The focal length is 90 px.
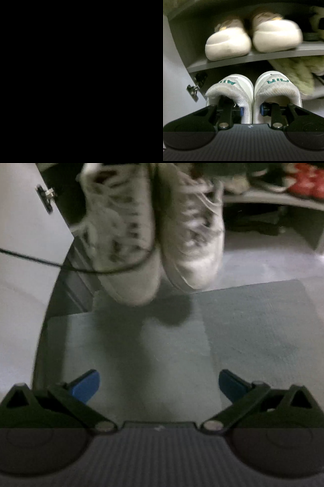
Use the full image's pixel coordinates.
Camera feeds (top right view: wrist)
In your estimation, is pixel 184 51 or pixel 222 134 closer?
pixel 222 134

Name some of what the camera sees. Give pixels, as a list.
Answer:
- grey shoe cabinet (262, 55)
- green fuzzy slipper (298, 72)

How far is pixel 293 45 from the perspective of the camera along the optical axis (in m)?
0.122

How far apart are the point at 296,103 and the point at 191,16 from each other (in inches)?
11.90

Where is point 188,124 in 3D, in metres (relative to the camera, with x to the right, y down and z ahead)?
(-0.042, 0.032, 0.054)

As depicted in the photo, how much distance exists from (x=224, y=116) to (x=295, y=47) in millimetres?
144

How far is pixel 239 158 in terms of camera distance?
0.109 ft

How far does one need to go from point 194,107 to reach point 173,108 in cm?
6.3

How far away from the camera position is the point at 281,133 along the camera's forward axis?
48 millimetres

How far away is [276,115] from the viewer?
0.225 feet

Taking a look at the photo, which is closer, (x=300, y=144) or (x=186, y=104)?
(x=300, y=144)

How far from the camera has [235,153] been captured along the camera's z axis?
0.036 meters

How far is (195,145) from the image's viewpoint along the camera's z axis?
1.51 inches

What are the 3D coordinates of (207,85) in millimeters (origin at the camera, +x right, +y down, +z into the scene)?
(-102, 13, 251)

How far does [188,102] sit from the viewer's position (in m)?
0.183

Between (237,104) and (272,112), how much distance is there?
38 millimetres

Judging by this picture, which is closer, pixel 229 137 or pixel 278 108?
pixel 229 137

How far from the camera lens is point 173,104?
0.458 ft
